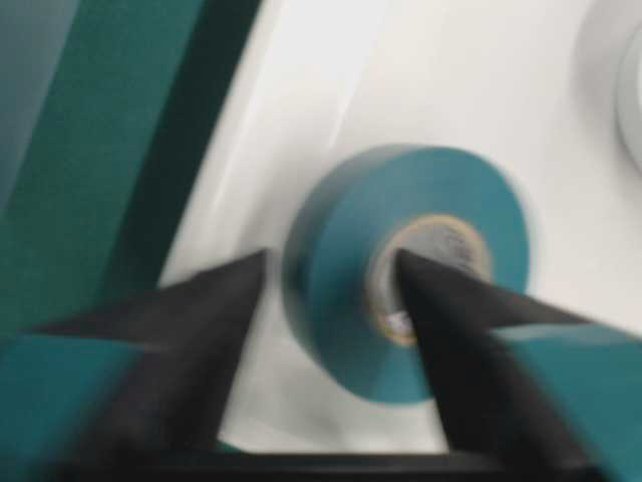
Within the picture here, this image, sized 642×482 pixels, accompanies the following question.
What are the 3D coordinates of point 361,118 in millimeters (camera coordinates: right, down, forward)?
(16, -38, 206)

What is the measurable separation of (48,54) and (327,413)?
0.495 feet

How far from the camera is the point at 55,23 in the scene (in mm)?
217

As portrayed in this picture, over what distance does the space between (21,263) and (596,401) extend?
7.66 inches

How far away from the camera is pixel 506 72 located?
20.0 cm

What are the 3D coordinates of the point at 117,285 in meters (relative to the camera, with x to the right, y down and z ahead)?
(-0.064, 0.017, 0.213)

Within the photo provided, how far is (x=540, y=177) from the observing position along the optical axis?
19.7 cm

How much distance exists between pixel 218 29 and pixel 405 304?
0.400ft

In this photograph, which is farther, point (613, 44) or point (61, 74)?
point (61, 74)

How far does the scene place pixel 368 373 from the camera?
150 mm

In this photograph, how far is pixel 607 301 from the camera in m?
0.19

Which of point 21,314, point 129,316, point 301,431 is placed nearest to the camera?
point 129,316

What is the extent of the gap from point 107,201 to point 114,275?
0.03 metres

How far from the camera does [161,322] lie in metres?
0.10

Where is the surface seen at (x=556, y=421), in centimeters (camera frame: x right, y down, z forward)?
(2.7, 2.0, 7.0)

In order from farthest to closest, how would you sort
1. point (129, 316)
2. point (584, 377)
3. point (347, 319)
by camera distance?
1. point (347, 319)
2. point (129, 316)
3. point (584, 377)

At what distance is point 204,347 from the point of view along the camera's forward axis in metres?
0.10

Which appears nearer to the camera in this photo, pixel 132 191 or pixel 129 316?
pixel 129 316

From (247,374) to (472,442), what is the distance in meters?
0.06

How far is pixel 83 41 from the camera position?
216mm

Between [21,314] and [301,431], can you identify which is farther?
[21,314]

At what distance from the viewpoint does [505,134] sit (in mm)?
199

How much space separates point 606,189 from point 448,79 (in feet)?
0.19
